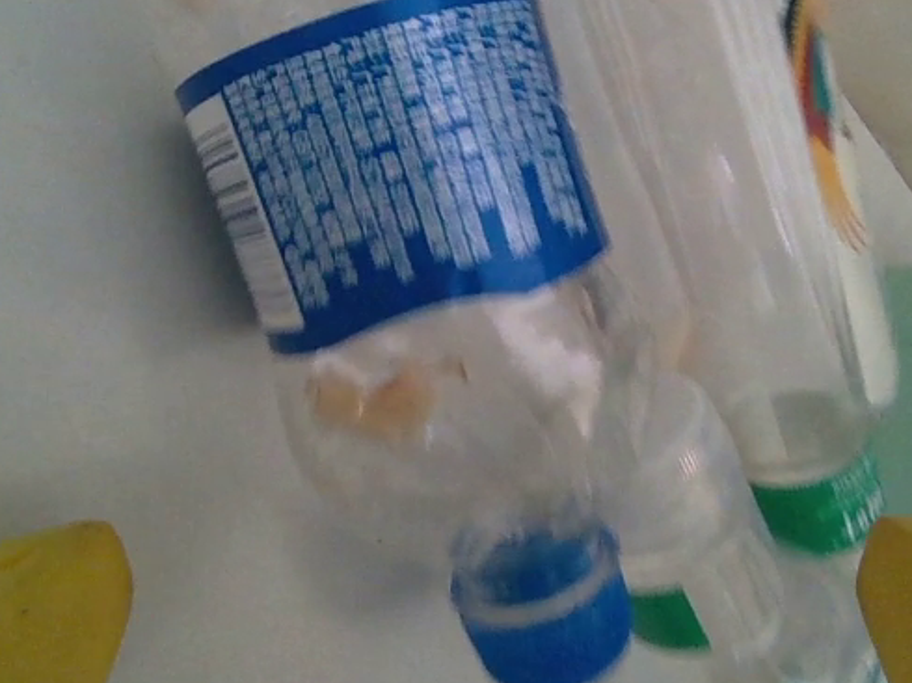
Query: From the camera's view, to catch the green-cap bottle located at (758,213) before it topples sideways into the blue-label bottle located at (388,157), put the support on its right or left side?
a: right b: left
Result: b
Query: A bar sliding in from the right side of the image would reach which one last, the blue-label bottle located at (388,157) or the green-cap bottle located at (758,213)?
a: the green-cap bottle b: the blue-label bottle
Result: b
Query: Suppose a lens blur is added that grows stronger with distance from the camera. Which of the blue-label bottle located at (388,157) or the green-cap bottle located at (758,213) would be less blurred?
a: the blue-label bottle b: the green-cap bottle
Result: a
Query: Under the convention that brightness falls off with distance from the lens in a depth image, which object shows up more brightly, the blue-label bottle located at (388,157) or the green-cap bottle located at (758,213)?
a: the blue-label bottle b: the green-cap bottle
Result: a
